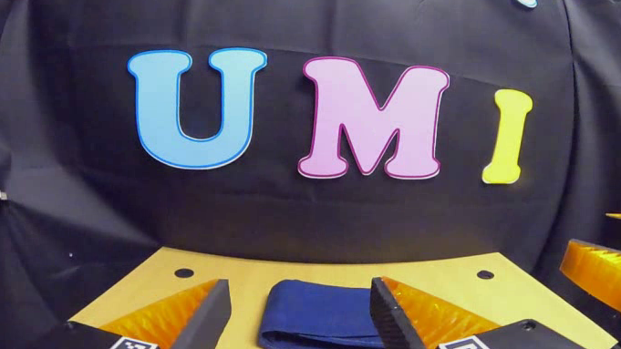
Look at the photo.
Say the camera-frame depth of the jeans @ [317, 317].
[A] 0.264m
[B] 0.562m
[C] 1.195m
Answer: B
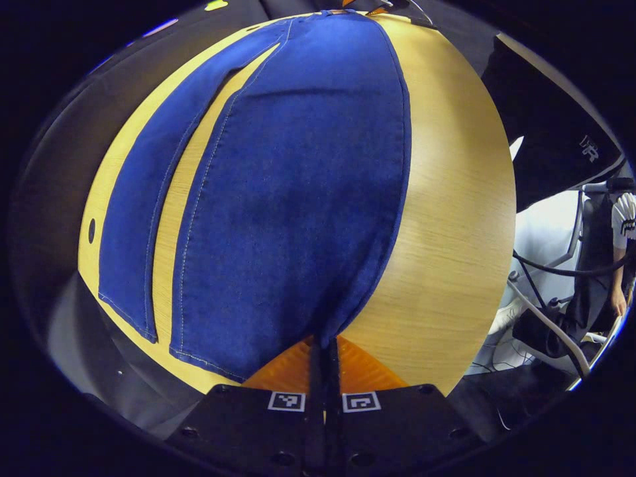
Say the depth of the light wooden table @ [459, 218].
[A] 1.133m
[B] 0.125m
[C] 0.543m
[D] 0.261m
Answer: B
